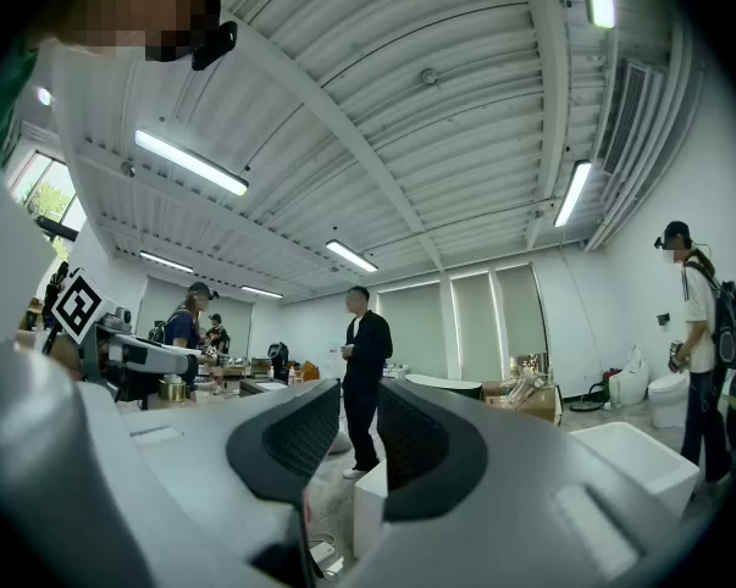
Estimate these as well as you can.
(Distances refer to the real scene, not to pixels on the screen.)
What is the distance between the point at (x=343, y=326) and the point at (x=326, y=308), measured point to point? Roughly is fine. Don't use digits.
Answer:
Three feet
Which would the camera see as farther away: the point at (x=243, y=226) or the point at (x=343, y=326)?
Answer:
The point at (x=343, y=326)
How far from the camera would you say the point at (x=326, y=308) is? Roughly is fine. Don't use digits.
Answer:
Eighteen feet
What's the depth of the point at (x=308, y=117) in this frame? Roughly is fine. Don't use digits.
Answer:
Four feet
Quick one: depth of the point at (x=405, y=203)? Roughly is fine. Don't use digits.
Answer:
Eight feet
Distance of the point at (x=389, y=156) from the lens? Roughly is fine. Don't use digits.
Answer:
Six feet
